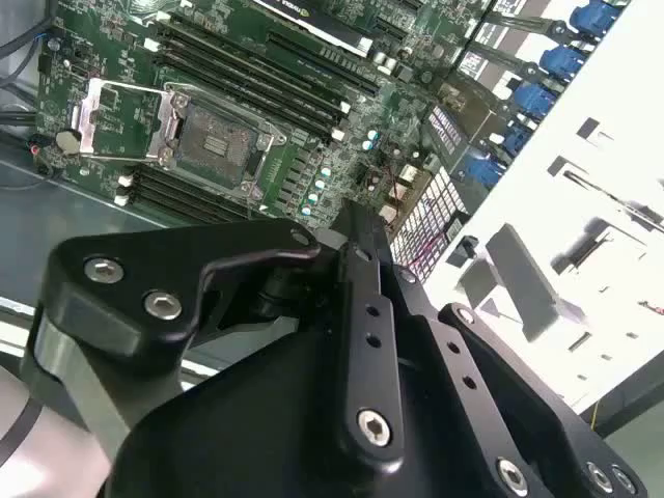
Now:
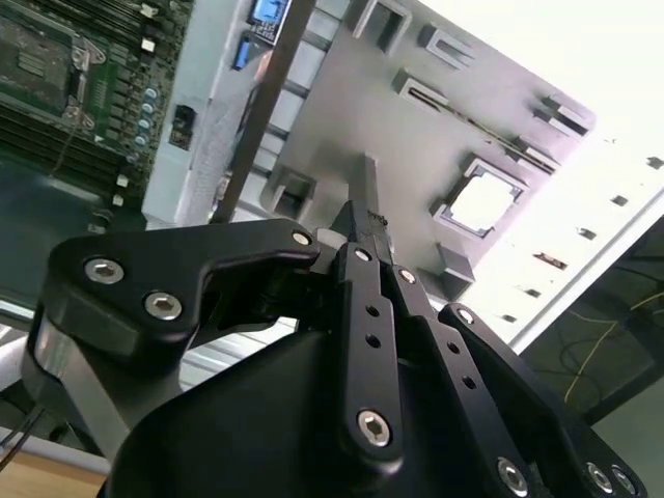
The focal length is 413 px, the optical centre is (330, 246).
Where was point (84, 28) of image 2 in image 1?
[272, 116]
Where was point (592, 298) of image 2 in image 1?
hidden
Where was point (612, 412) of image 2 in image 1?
[634, 419]
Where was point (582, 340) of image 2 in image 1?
hidden
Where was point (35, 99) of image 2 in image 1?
[212, 174]
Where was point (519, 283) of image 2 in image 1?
[622, 328]
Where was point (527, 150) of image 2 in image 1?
[662, 223]
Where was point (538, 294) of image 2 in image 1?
[638, 337]
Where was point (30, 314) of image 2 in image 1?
hidden
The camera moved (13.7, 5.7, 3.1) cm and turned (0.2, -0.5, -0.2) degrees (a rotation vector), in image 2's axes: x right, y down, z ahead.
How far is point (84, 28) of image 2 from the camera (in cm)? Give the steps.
Match in image 1: (272, 116)
Lens distortion: small
Without the rotation = (272, 116) rotated by (-0.2, 0.5, 0.2) degrees = (276, 118)
Shift in x = 276 − 84 = 192 px
Pixels from centre = 276 − 330 = -54 px
Depth = (focal length × move right − pixels from centre × move ahead) / shift = (413 × 13.7 − (-54) × 3.1) / 192 = (5658.1 − (-167.4)) / 192 = 5825.5 / 192 = 30.3 cm
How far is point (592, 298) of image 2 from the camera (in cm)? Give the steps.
Match in image 1: hidden, so can't triangulate
Depth by eye ≈ 139.1 cm
